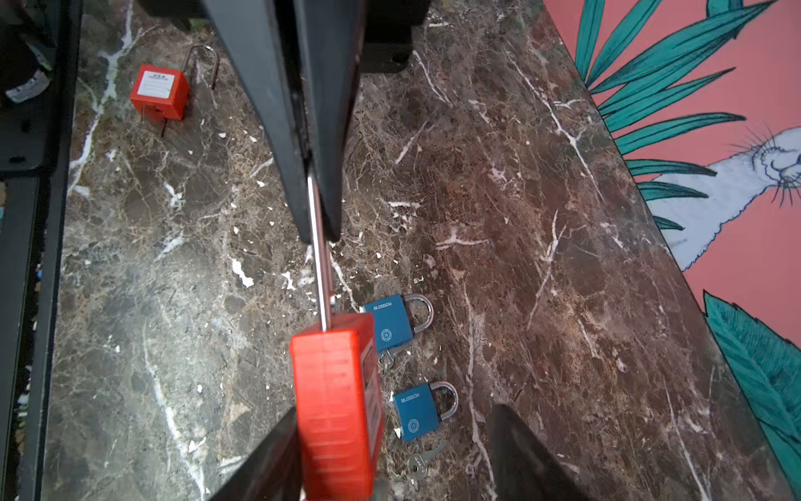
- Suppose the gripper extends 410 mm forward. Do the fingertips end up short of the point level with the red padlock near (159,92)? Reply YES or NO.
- NO
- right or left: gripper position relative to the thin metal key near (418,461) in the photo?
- left
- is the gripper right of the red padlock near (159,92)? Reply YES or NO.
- YES
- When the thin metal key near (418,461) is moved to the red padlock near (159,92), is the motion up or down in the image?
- up
